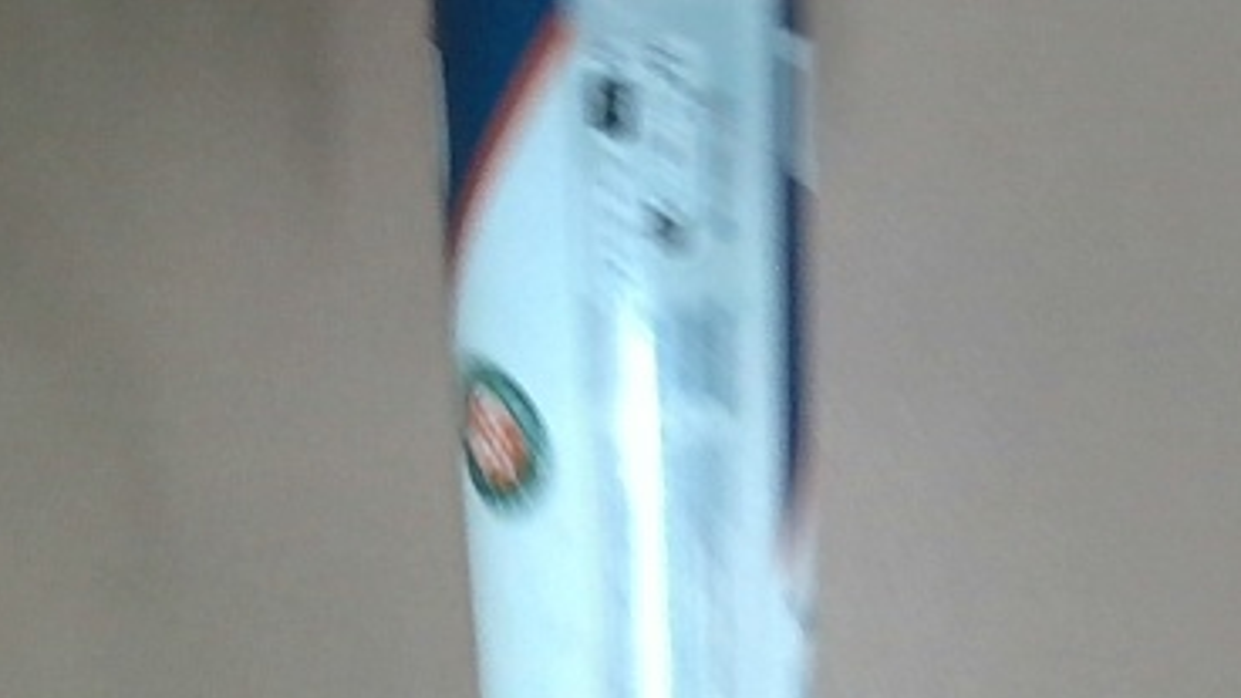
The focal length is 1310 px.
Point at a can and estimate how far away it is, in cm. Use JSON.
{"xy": [632, 419], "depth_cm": 23.5}
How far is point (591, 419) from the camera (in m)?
0.235
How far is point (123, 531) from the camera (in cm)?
31.6
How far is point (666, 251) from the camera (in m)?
0.229
